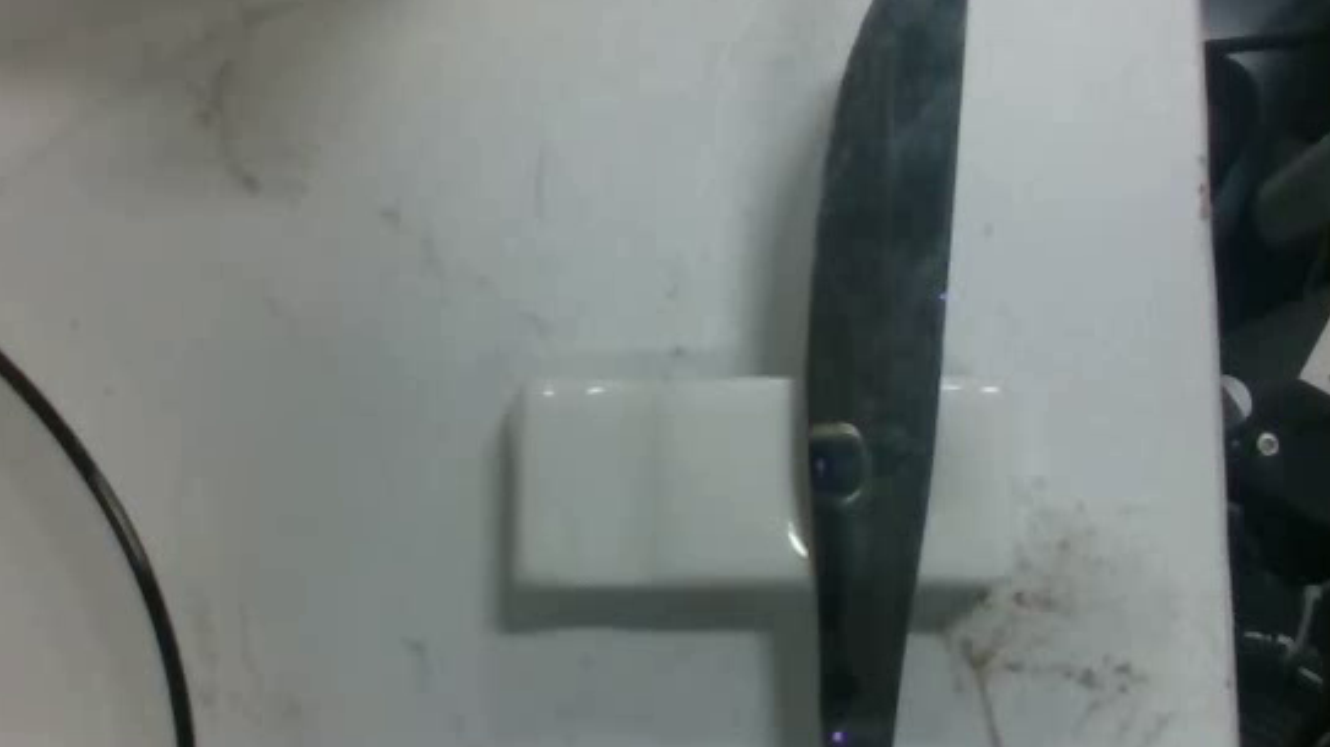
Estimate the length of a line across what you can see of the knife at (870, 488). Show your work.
Physical size ≈ 1.6 cm
Opposite edges: (809, 484), (926, 493)
Apparent size = sqrt((926 - 809)^2 + (493 - 484)^2) = 117 px
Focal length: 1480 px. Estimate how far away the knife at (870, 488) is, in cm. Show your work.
Depth = focal length * physical size / apparent size = 1480 * 1.6 / 117 = 20.2 cm
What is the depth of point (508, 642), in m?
0.221
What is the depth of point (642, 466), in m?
0.208
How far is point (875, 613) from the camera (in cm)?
20.5
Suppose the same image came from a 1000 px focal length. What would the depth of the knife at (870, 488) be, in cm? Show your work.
Depth = focal length * physical size / apparent size = 1000 * 1.6 / 117 = 13.7 cm
